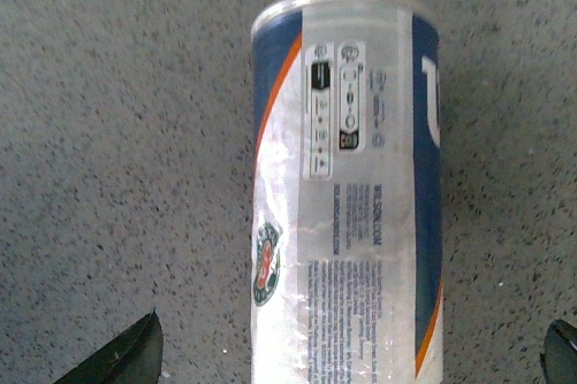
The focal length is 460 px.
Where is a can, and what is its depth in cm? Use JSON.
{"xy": [341, 258], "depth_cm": 15.0}
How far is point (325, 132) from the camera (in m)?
0.153
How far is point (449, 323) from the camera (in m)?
0.207
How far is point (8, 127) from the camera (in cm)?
26.4
